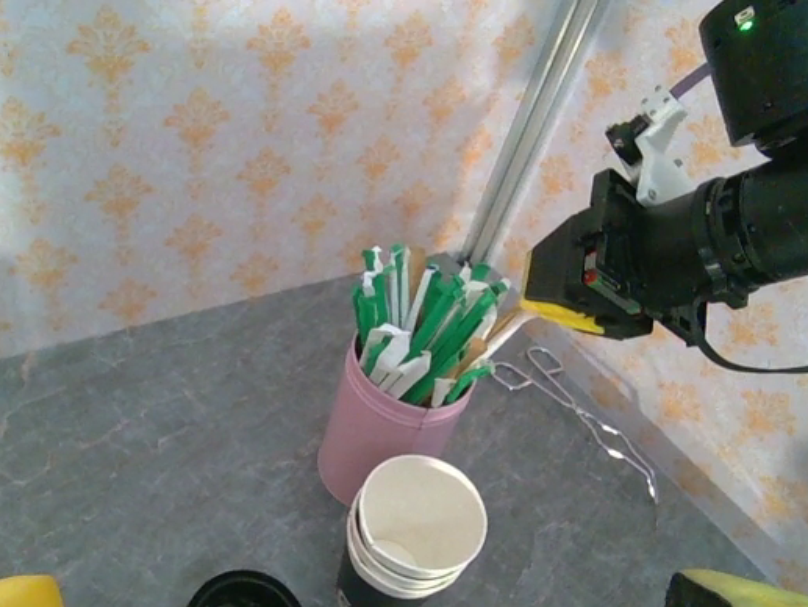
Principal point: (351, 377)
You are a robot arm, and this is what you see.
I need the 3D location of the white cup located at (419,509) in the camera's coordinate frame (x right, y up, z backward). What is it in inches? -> [2.0, -3.8, -17.8]
